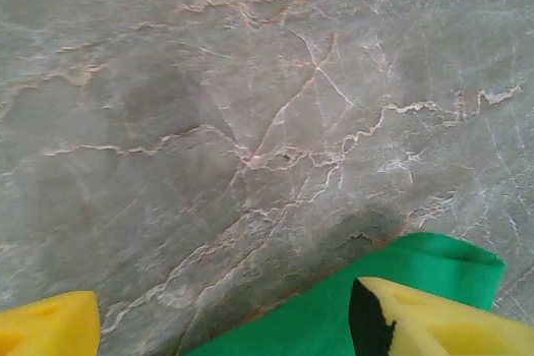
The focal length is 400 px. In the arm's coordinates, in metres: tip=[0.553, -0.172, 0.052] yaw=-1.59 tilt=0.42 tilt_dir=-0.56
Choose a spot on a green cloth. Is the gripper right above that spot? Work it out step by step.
Green cloth: pixel (294, 351)
Where the gripper would land: (203, 258)
Error right in the picture ≈ 0.021 m
Error up in the picture ≈ -0.022 m
Picture right, in the arm's axes = (cos(yaw), sin(yaw)) = (cos(-1.59), sin(-1.59)) = (-0.019, -1.000)
Picture up, in the arm's axes = (-sin(yaw), cos(yaw)) = (1.000, -0.019)
Move = error right * picture right + error up * picture up = 0.021 * (-0.019, -1.000) + (-0.022) * (1.000, -0.019) = (-0.022, -0.021) m
New position = tip + move = (0.553, -0.172) + (-0.022, -0.021) = (0.531, -0.193) m
Distance to move = sqrt((-0.022)^2 + (-0.021)^2) = 0.030 m
Lined up (within 0.02 m)? 0.030 >= 0.02, so no
